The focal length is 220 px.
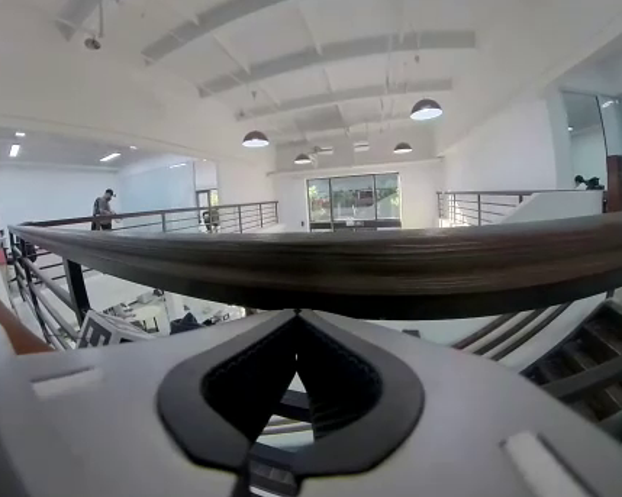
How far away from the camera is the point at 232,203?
14.714ft

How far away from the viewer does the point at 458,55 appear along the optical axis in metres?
2.024

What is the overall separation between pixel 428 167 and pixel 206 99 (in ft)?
16.839

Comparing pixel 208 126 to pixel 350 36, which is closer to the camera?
pixel 350 36

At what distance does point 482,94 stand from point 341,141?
3.418 meters

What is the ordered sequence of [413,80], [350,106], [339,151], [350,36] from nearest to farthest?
[350,36] → [413,80] → [350,106] → [339,151]

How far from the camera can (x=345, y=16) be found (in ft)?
5.270

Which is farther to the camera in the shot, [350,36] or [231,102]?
[231,102]

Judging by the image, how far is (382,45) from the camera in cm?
200.7

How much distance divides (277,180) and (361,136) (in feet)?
8.413

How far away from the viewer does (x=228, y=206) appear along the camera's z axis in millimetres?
4190

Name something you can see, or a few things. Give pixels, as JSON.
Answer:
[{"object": "handrail", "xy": [419, 258]}]

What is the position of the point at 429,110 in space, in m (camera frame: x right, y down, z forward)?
(1.366, -1.501, 2.014)

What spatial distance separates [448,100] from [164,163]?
601.4cm

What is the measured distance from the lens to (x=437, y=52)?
2.053 meters

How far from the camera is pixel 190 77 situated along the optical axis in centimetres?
244.1

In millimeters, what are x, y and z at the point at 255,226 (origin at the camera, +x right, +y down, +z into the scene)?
(-1402, -536, 5482)

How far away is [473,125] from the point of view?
2607 millimetres
